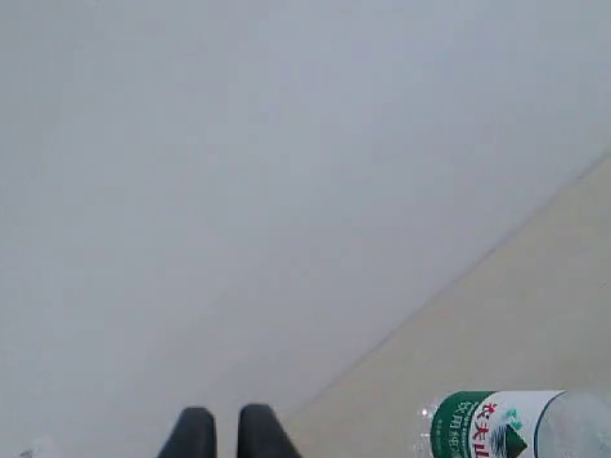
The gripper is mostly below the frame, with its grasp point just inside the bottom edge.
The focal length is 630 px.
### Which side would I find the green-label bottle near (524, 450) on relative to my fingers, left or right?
Right

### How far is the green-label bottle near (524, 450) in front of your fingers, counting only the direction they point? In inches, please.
7.5 inches

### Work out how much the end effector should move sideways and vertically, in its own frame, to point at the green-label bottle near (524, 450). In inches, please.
6.5 inches to the right and 5.3 inches down

